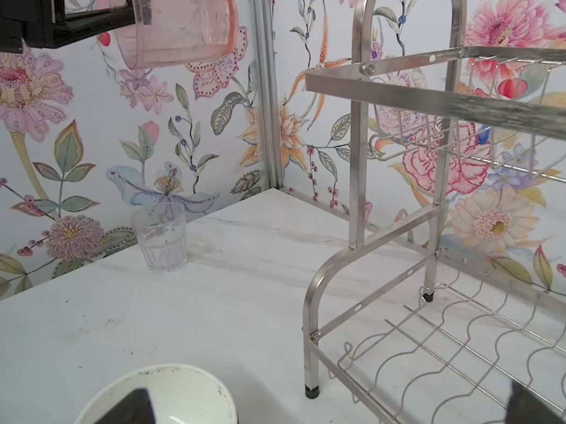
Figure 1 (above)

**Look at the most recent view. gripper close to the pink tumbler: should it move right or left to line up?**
left

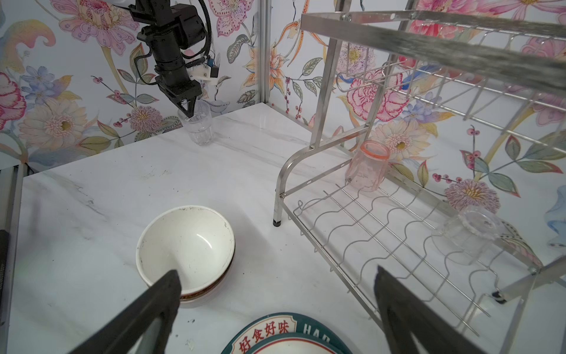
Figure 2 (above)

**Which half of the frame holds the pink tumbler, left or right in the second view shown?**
right

